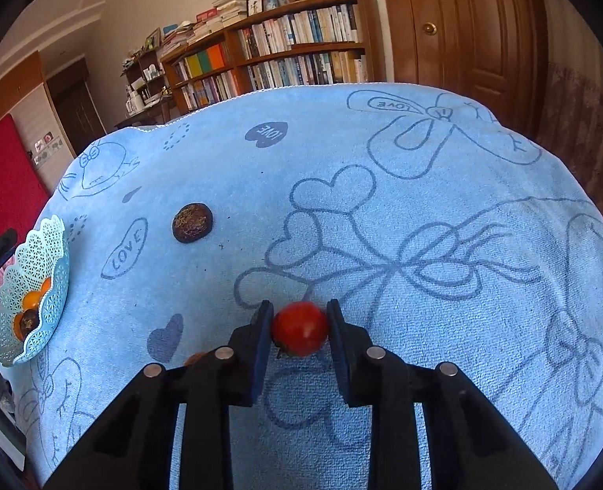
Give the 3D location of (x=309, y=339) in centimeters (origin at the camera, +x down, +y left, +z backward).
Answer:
(4.3, -0.4, -10.5)

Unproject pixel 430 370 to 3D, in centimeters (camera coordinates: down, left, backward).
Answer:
(4.4, -4.5, -6.7)

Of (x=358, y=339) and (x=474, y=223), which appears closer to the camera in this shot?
(x=358, y=339)

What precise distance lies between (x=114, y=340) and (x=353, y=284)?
0.19 m

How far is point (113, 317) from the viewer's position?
15.5 centimetres

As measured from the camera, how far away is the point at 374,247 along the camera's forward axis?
0.518 feet

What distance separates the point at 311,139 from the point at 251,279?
193 millimetres

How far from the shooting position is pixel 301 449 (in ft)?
0.28

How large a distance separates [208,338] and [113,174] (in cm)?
43.2

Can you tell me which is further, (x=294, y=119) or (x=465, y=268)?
(x=294, y=119)

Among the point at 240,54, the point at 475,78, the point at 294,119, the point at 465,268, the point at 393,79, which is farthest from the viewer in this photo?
the point at 240,54

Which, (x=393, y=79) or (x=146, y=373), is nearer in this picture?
(x=146, y=373)

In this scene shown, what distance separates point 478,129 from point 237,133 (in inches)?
13.83

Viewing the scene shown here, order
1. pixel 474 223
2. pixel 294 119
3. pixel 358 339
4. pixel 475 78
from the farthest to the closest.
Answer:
pixel 475 78 → pixel 294 119 → pixel 474 223 → pixel 358 339

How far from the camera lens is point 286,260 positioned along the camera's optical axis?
0.542ft

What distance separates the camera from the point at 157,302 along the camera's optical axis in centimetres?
16.0

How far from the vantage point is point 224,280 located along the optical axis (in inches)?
6.46

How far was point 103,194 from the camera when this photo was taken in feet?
1.06

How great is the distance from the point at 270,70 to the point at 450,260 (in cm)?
146.6

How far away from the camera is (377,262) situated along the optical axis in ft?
0.49

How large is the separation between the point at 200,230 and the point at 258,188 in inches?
2.71

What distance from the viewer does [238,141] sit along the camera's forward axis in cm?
31.2

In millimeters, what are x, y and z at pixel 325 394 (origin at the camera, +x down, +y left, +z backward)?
(75, -12, -104)
